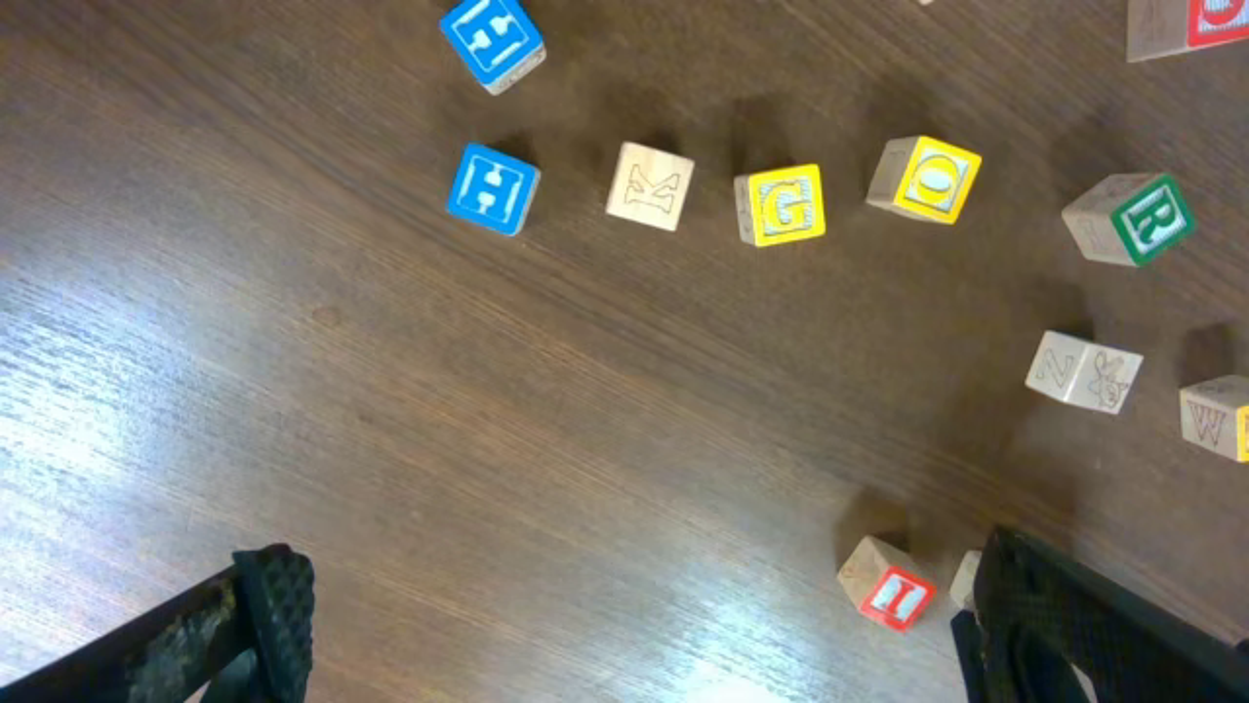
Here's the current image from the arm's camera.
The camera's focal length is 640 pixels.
(1) Would the block @ (926, 168) be narrow enough for fingers opened to 5.6 centimeters? Answer yes or no.
Solution: yes
(2) If the robot picked up the blue-framed cube @ (496, 178), would it need to carry it left or right to reach the block @ (926, 168)?
Solution: right
(3) Is the 6 centimeters finger gap too small to fit the blue-framed cube @ (496, 178)? Answer yes or no.
Solution: no
